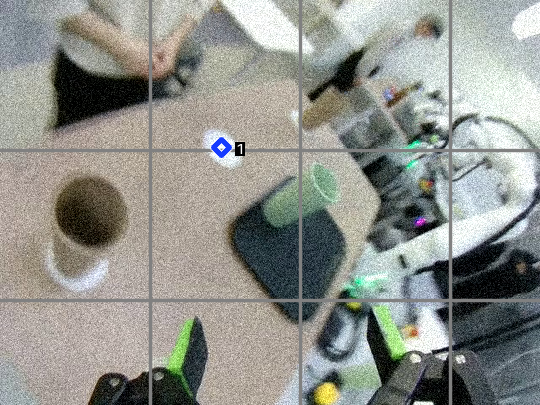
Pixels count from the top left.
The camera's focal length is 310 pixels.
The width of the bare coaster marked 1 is 11.2 centimetres.
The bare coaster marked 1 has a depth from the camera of 68.4 centimetres.
